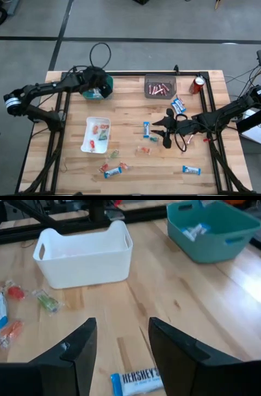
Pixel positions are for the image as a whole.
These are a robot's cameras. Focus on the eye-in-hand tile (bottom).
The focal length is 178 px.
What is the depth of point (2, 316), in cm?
32.1
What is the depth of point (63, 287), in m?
0.379
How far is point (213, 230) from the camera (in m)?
0.493
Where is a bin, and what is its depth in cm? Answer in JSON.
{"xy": [212, 230], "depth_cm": 49.5}
